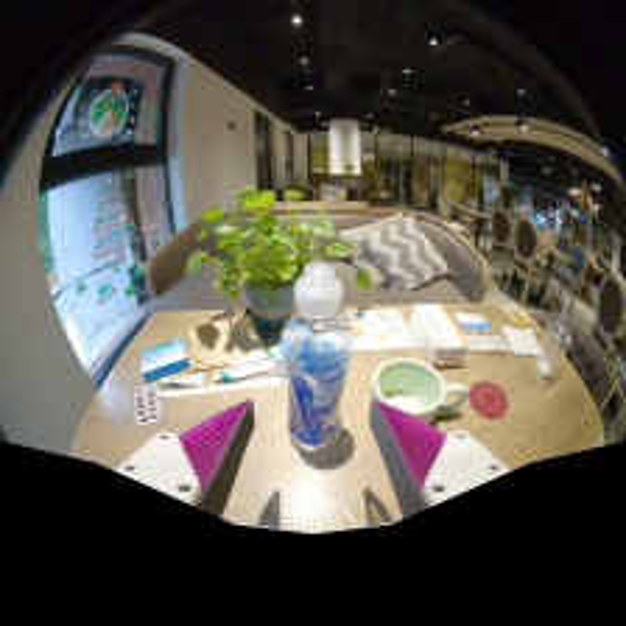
1. Who's farther from the camera here, the bottle @ (317, 359) or the green bowl @ (412, 387)? Answer in JSON.
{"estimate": "green bowl"}
2. Jaw opening for the bottle @ (317, 359) (cm)? Answer in JSON.
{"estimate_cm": 5.9}
3. Give an estimate of the distance between the potted plant @ (266, 261) and the green bowl @ (412, 387). [cm] Answer in JSON.
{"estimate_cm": 32.5}
4. Say the depth of the potted plant @ (266, 261). [cm] Answer in JSON.
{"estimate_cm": 42.7}
5. what depth is the red coaster @ (490, 401) at
[cm] Answer in JSON.
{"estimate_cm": 32.9}
